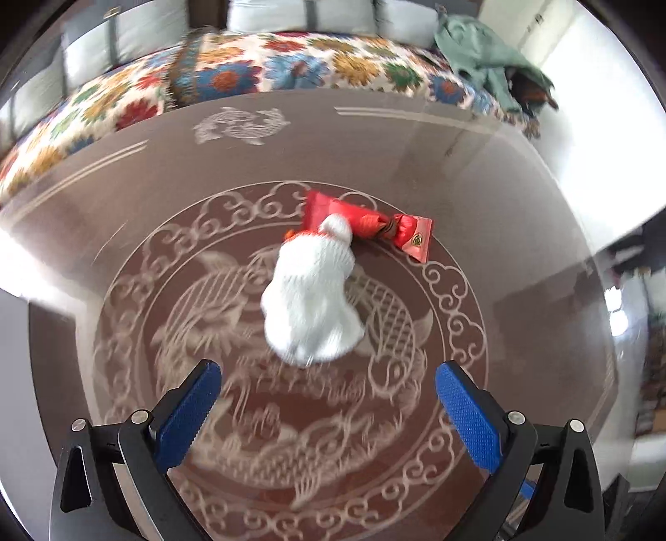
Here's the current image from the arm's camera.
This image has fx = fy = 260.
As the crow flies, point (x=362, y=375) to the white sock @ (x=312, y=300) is 7.9 centimetres.
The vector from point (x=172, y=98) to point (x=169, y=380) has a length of 60.9 centimetres.
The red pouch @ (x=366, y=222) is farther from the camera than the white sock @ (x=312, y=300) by 4.4 centimetres.
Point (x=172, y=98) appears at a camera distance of 39.0 centimetres.
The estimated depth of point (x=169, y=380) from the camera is 16.0 centimetres.
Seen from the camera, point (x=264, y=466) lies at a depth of 15.3 centimetres.
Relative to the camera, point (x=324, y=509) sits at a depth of 14.7 centimetres.
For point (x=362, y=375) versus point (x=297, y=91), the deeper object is point (x=297, y=91).
